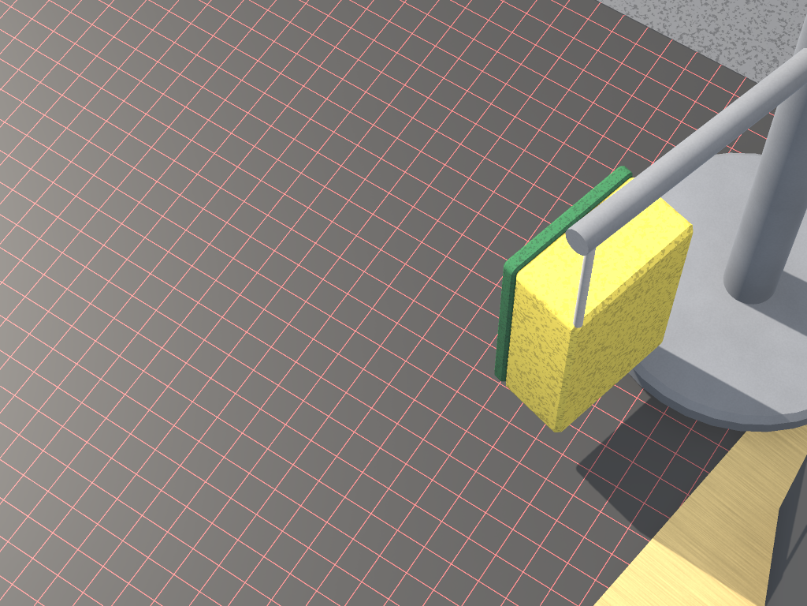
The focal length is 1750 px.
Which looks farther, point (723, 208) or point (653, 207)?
point (723, 208)

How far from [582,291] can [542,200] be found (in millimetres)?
219

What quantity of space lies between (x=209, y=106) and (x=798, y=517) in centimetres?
35.3

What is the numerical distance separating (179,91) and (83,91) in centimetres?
4.7

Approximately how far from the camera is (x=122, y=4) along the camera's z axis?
0.89m

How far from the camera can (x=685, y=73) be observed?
862 millimetres

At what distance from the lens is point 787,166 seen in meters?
0.68

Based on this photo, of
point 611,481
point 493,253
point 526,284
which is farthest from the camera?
point 493,253

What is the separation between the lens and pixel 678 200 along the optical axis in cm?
81.2

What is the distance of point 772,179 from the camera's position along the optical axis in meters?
0.70

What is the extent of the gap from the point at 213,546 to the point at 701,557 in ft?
0.69

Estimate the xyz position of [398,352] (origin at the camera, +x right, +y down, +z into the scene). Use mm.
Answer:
(-2, 22, 796)

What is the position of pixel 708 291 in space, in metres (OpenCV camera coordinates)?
(0.138, -0.005, 0.790)

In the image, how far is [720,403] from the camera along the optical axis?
0.77 meters

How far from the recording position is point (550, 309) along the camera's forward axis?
2.123ft

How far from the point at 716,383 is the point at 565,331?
14.6 cm

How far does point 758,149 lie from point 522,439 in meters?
0.19

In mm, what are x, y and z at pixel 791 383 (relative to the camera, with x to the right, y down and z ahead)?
(171, 35, 769)

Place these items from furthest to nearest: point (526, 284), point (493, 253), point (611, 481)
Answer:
point (493, 253)
point (611, 481)
point (526, 284)

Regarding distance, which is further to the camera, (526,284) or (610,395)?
(610,395)

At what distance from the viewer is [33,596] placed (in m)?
0.75

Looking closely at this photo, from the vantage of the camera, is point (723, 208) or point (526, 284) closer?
point (526, 284)

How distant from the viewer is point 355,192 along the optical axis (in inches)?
32.84
